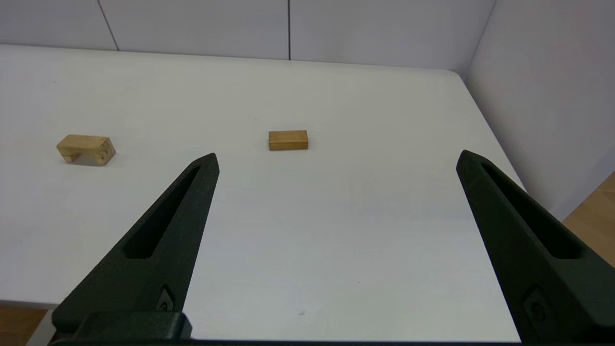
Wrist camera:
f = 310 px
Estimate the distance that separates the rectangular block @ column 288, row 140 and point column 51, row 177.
Somewhere around 0.320 meters.
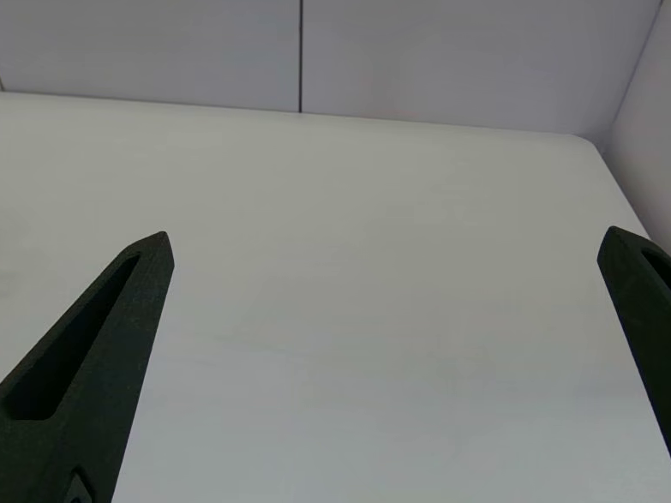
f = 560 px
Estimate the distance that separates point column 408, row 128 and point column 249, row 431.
Somewhere around 0.442 meters.
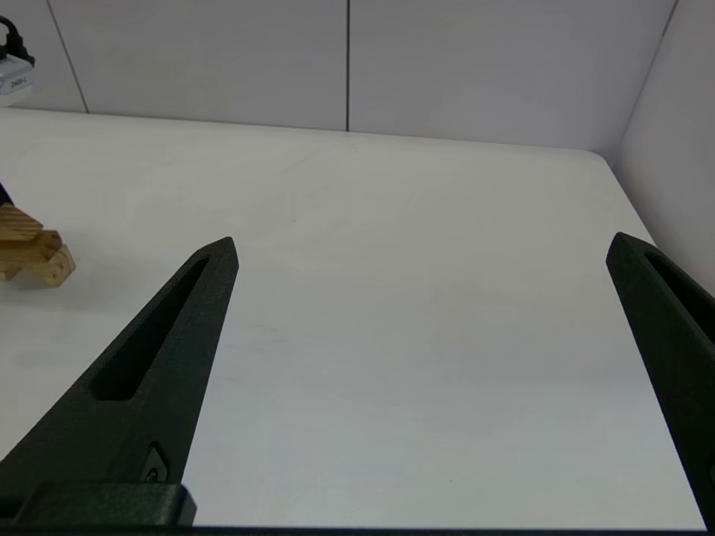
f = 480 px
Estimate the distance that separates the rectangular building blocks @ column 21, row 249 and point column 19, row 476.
Somewhere around 0.419 meters.
